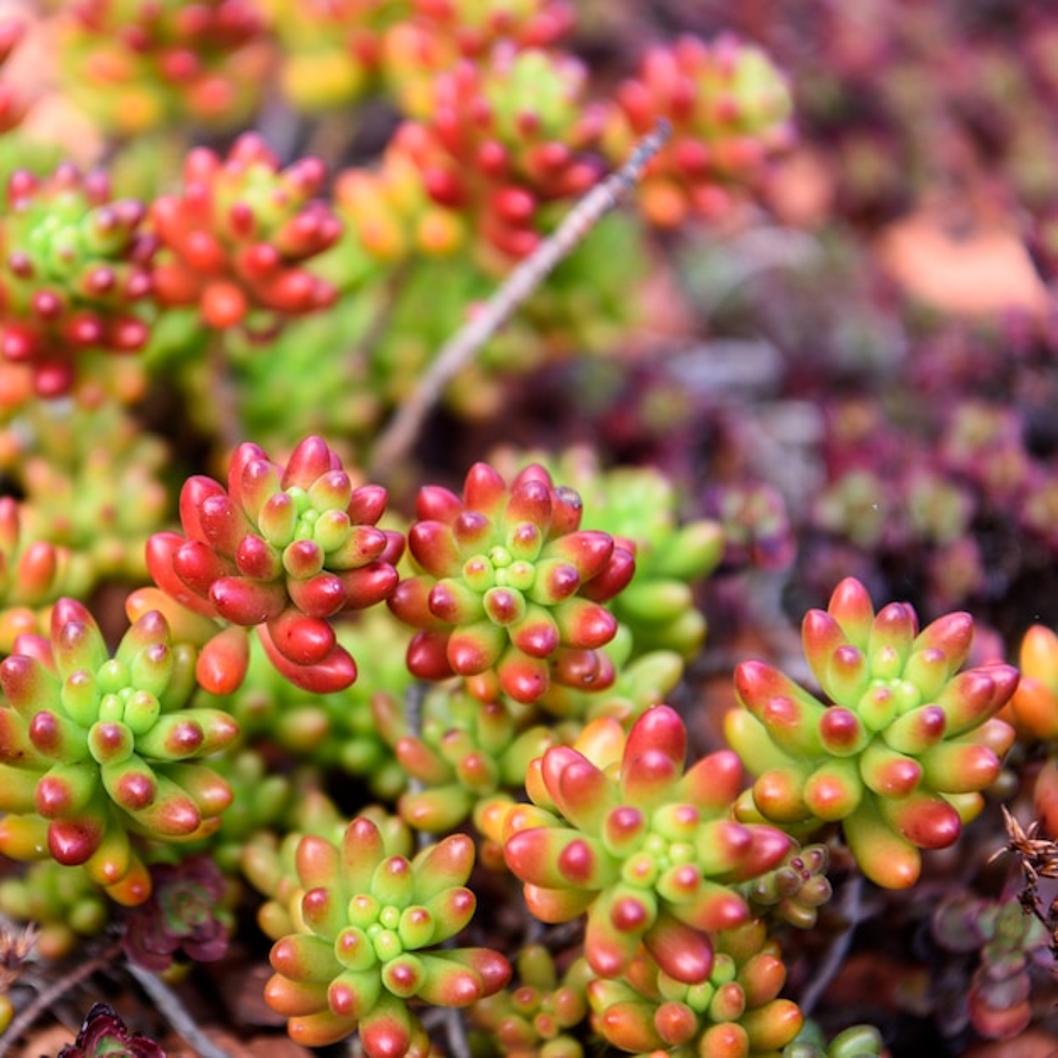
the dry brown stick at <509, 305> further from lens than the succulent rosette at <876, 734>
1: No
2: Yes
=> 2
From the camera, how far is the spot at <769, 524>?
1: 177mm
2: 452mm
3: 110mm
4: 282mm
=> 4
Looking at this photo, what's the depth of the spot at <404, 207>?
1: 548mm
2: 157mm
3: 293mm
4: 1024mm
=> 3
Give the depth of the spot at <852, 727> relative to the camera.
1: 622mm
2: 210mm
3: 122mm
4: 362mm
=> 2
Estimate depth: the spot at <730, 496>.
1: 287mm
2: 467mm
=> 1
